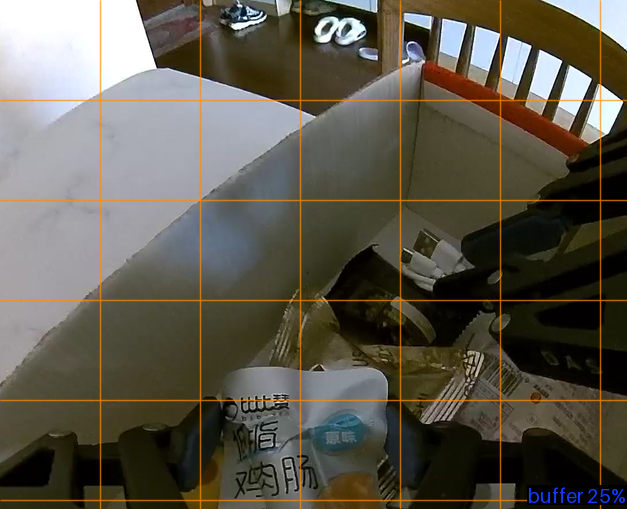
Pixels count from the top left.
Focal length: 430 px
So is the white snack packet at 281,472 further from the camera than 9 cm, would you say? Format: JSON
{"value": true}
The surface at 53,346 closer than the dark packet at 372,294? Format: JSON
{"value": true}
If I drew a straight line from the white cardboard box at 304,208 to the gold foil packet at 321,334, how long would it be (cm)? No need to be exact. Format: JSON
{"value_cm": 6}
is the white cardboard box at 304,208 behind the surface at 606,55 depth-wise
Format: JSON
{"value": false}
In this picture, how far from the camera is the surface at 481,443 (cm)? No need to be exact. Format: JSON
{"value_cm": 9}
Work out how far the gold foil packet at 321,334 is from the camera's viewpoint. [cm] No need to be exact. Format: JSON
{"value_cm": 19}
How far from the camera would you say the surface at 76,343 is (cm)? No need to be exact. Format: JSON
{"value_cm": 12}
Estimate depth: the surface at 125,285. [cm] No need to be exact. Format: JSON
{"value_cm": 13}
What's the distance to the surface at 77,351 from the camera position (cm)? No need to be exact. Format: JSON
{"value_cm": 12}
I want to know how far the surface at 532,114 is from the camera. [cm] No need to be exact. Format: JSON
{"value_cm": 17}
